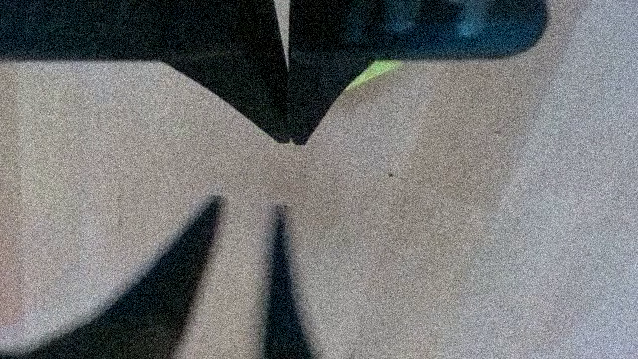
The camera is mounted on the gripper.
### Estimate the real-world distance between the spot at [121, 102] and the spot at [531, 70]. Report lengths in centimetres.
20.8 cm

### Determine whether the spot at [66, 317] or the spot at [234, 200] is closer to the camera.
the spot at [234, 200]

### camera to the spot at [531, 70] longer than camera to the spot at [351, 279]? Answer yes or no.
no

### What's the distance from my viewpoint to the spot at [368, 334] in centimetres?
18.7 cm

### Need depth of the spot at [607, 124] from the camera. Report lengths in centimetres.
13.8 cm

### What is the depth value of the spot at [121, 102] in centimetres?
18.0 cm

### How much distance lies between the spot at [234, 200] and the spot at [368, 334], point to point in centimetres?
11.0 cm

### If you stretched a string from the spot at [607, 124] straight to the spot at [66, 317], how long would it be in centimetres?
34.6 cm

